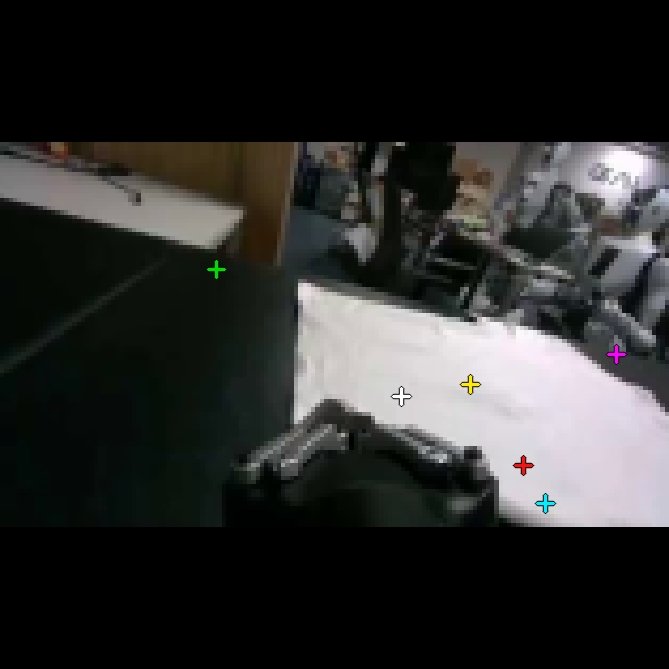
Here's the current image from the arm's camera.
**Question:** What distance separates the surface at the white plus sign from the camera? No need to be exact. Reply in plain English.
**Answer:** Roughly 40 centimeters from the viewpoint.

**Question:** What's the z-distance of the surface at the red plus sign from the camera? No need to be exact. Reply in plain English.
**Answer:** About 34 centimeters from the camera.

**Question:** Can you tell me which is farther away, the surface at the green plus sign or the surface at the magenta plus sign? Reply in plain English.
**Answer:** The surface at the magenta plus sign, it's more distant.

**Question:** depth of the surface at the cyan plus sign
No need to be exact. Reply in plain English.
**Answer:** Estimated at 30 centimeters.

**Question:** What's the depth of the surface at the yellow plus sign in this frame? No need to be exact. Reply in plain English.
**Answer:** I'd say 46 centimeters.

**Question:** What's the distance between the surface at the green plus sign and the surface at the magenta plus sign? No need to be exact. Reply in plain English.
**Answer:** roughly 86 centimeters

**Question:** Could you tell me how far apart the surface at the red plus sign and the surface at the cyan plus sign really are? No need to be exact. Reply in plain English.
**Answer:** Looks like 5 centimeters.

